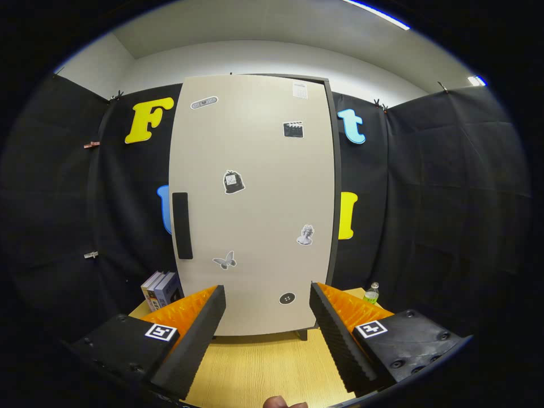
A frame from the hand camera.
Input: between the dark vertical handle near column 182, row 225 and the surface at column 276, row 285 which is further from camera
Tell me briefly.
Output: The surface at column 276, row 285 lies farther out.
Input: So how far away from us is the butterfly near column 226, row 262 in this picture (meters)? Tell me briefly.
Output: It's about 0.36 m away.
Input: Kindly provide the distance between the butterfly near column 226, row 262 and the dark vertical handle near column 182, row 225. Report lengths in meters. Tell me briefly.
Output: Somewhere around 0.13 m.
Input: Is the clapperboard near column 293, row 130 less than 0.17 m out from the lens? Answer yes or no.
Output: No
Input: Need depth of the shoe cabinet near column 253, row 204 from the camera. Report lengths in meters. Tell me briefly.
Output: The depth is 0.37 m.
